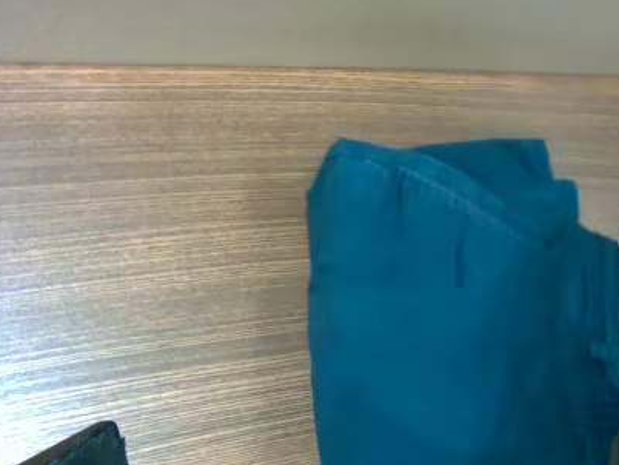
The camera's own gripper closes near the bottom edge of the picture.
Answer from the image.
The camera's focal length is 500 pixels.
Input: Which way must you shift to be aligned with the navy cloth at (455, 464): left or right?
Output: Right
Input: Tell me whether the jaws would still fall short of the navy cloth at (455, 464) once pushed 6.4 centimetres along their axis. Reply YES or NO.
Output: YES
Input: Looking through the gripper camera, what's the vertical distance between the gripper's aim line and the navy cloth at (455, 464)? Measure in cm. Round it. Spell it out.
Output: Seventeen centimetres down
